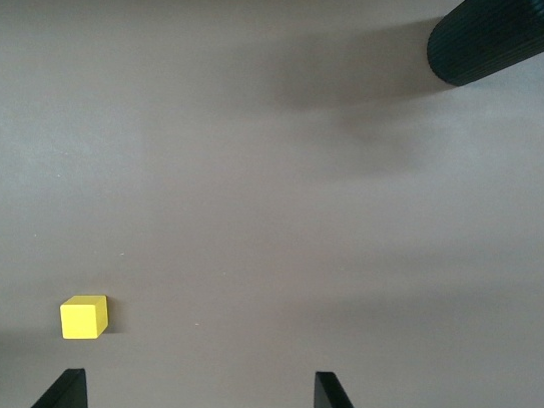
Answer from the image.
**Question:** Sorting detections by x descending, would the black cylinder at pixel 486,35 come before or after an object sitting exactly at the image centre?
**Answer:** before

**Question:** Filling the blank in 'the black cylinder at pixel 486,35 is to the ___ of the block at pixel 83,313', which word makes it true, left or right?
**Answer:** right

**Question:** To put the block at pixel 83,313 dead centre, is aiming the camera a bit more to the right the correct fix?
**Answer:** no

